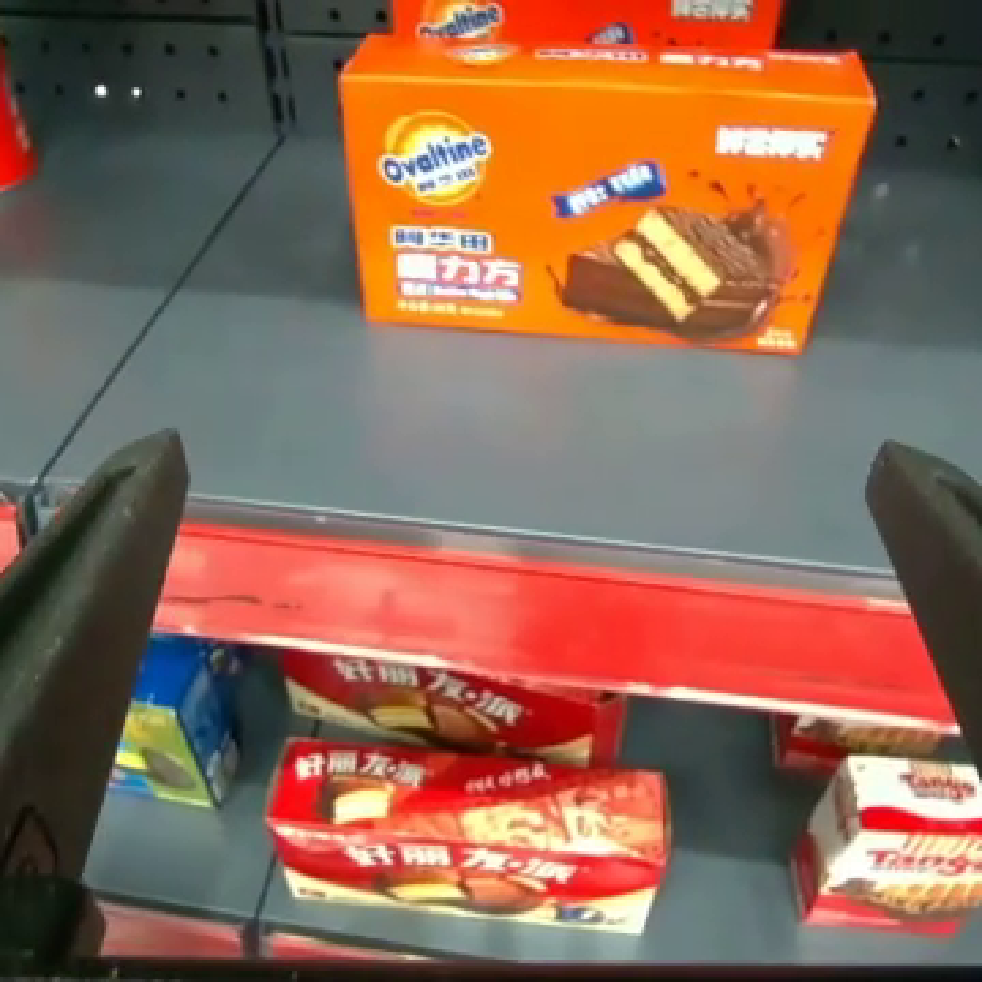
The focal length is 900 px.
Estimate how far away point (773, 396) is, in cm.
35.0
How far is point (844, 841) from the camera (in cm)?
52.4
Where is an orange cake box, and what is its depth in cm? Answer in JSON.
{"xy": [429, 830], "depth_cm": 50.2}
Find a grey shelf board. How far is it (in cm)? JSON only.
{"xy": [672, 459], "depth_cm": 32.3}
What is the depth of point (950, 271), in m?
0.418
